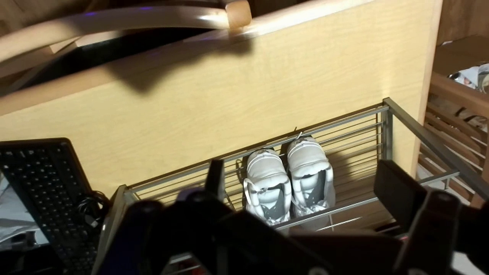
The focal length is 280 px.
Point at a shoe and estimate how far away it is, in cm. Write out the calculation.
Position in the image: (267, 186)
Endpoints: (244, 190), (291, 184)
Apparent size = √((291 − 244)² + (190 − 184)²) = 47 px
Physical size ≈ 9.5 cm
Depth = focal length × physical size ÷ apparent size = 280 × 9.5 ÷ 47 = 56.6 cm
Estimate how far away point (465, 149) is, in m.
0.742
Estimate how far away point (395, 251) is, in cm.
8.7
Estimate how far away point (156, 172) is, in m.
0.639
